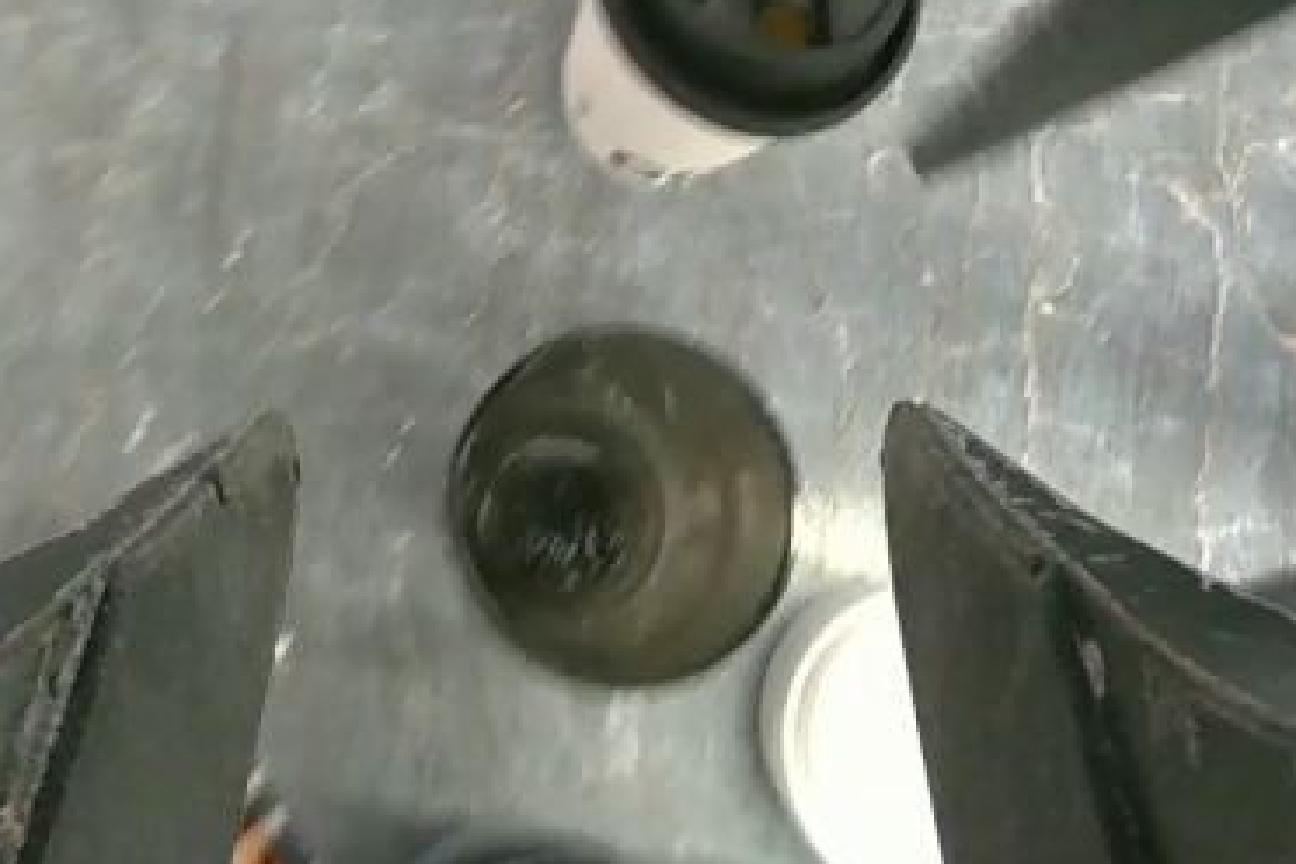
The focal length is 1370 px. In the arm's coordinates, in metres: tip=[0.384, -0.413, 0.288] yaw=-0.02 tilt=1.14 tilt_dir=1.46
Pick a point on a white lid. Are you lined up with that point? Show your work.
White lid: pixel (841, 736)
Where the gripper would land if lowered vertically: (428, 545)
Offset right in the image: about 0.122 m
Offset up in the image: about -0.056 m
Image right, in the arm's axes = (cos(yaw), sin(yaw)) = (cos(-0.02), sin(-0.02)) = (1.000, -0.020)
Image up, in the arm's axes = (-sin(yaw), cos(yaw)) = (0.020, 1.000)
Move = offset right * image right + offset up * image up = 0.122 * (1.000, -0.020) + (-0.056) * (0.020, 1.000) = (0.121, -0.058) m
Target = tip + move = (0.384, -0.413) + (0.121, -0.058) = (0.505, -0.471) m
Length of the move = sqrt(0.121^2 + (-0.058)^2) = 0.134 m
Lined up (within 0.02 m)? 0.134 >= 0.02, so no
